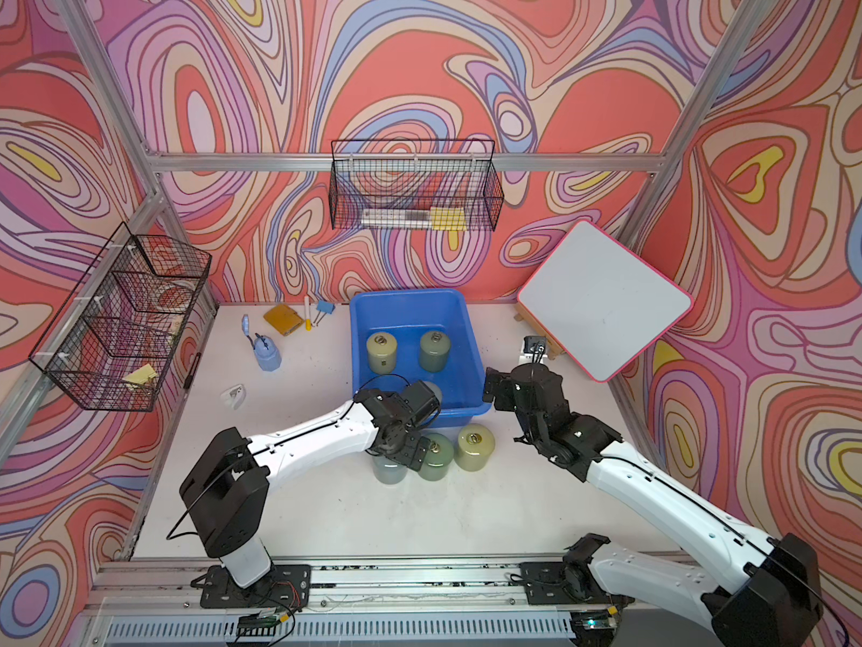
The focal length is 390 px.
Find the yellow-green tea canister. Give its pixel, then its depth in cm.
(475, 441), 83.6 cm
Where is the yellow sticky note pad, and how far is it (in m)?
(285, 320), 1.173 m
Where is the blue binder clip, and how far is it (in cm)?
(324, 307), 120.7 cm
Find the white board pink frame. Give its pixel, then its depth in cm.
(602, 305), 114.3 cm
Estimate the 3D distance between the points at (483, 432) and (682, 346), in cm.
48.2
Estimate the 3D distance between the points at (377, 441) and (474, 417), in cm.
44.2
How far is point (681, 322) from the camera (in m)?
0.872
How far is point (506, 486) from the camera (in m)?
0.872
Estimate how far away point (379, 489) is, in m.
0.874
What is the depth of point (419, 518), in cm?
83.3
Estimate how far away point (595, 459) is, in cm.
52.1
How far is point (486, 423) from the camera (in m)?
0.968
